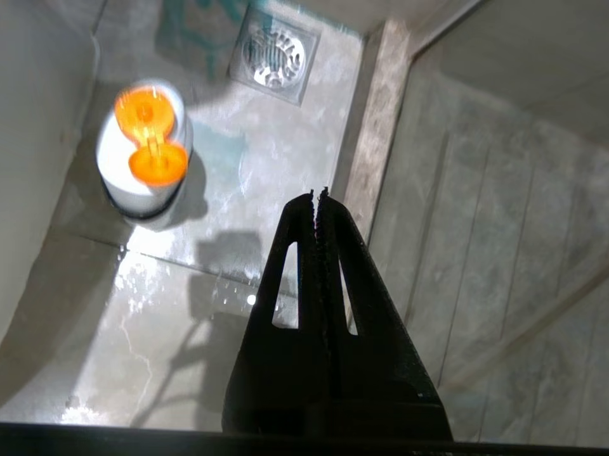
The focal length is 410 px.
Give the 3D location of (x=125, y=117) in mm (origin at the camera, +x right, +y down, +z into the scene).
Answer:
(-99, -61, 217)

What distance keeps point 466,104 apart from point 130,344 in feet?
1.81

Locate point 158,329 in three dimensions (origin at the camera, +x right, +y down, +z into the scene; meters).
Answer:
(-0.169, 0.116, 0.456)

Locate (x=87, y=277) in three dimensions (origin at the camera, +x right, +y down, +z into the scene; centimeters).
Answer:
(-24.2, 5.4, 43.5)

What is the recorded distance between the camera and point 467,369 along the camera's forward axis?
1.873ft

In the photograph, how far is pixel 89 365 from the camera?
429mm

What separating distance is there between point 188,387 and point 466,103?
53.6cm

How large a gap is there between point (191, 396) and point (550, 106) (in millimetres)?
626

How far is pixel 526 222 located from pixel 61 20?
653 millimetres

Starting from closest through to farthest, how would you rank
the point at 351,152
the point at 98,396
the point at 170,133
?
the point at 170,133 → the point at 98,396 → the point at 351,152

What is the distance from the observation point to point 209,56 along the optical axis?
1.647ft

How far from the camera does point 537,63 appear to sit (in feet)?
1.73

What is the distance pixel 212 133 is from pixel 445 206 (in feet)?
1.08

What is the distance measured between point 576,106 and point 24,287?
74.5cm

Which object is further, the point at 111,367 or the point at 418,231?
the point at 418,231

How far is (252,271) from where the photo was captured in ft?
1.65

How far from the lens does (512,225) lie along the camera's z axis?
2.017 feet

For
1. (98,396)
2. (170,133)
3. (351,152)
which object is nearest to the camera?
(170,133)

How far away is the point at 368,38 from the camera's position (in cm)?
56.7

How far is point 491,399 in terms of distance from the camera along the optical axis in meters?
0.58

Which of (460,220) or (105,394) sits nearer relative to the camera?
(105,394)

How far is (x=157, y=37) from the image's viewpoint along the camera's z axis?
48.3cm

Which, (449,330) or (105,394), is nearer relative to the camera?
(105,394)
